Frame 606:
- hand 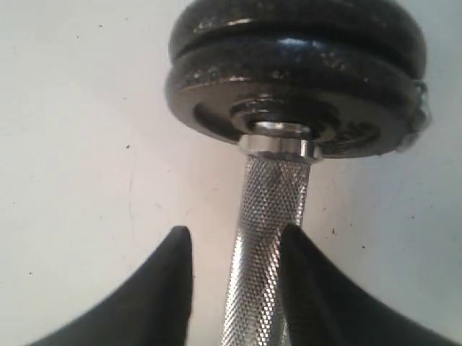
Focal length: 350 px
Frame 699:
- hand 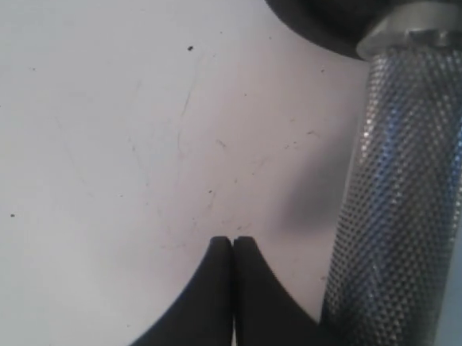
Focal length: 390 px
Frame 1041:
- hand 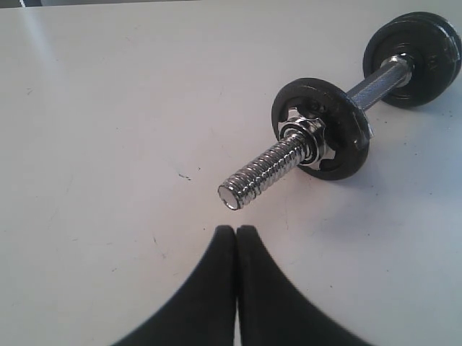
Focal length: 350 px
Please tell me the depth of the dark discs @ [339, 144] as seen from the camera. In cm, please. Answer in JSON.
{"value_cm": 27.4}
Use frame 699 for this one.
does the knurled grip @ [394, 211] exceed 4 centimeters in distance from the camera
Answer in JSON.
{"value": true}
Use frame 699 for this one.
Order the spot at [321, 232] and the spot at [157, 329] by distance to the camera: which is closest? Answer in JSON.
{"value": "spot at [157, 329]"}
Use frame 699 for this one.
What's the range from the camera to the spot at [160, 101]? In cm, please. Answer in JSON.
{"value_cm": 14.1}
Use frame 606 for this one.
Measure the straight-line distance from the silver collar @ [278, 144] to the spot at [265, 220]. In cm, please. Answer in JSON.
{"value_cm": 2.8}
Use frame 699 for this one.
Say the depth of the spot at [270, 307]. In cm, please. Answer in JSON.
{"value_cm": 7.9}
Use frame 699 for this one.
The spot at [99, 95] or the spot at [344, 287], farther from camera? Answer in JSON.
{"value": "spot at [99, 95]"}
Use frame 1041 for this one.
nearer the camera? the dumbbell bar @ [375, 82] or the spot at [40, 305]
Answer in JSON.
{"value": "spot at [40, 305]"}
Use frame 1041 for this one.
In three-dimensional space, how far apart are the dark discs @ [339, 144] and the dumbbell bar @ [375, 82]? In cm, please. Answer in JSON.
{"value_cm": 9.0}
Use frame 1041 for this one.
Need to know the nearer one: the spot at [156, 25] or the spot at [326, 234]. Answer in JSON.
{"value": "spot at [326, 234]"}
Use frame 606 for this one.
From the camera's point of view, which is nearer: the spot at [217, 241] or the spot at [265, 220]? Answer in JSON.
{"value": "spot at [265, 220]"}
